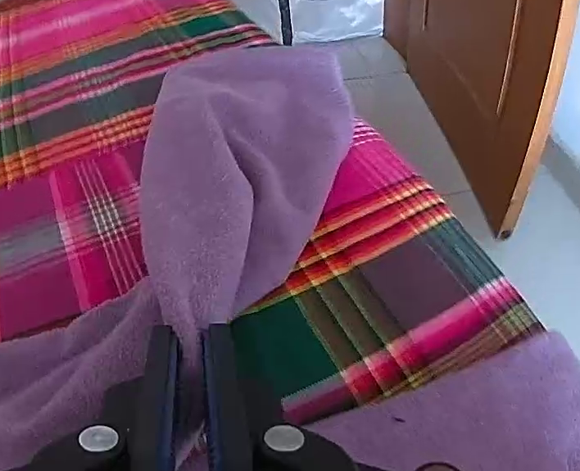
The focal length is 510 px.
| closer to camera (the point at 548,27 vs the point at 65,321) | point at 65,321 |
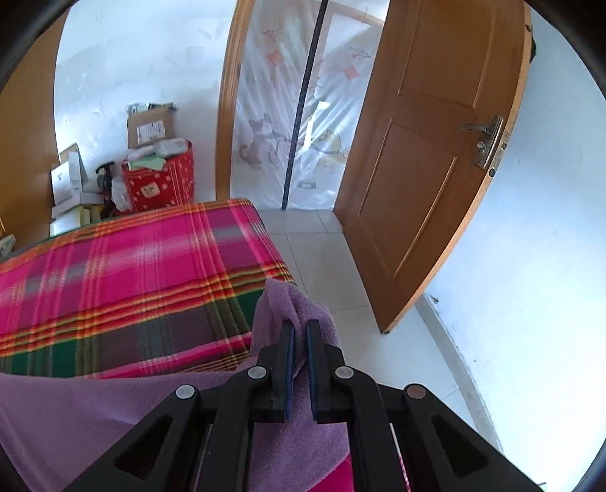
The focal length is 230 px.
| closer to camera (the point at 247,103 vs the point at 109,339) | point at 109,339 |
